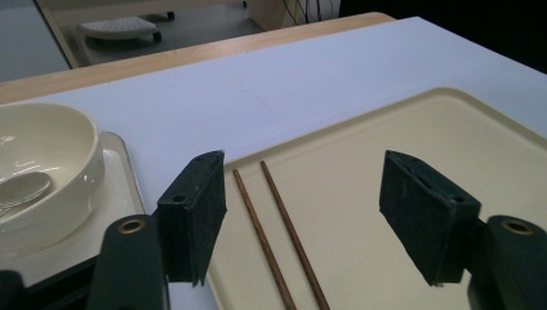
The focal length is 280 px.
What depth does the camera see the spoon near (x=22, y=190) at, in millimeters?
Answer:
216 mm.
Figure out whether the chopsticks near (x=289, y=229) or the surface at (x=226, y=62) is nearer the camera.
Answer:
The chopsticks near (x=289, y=229).
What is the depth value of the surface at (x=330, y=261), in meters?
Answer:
0.207 m.
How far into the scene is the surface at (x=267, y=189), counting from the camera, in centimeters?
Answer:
25.0 cm.
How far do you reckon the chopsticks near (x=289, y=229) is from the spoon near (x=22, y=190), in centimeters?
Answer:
21.1 cm.
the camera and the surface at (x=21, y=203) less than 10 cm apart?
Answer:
No.
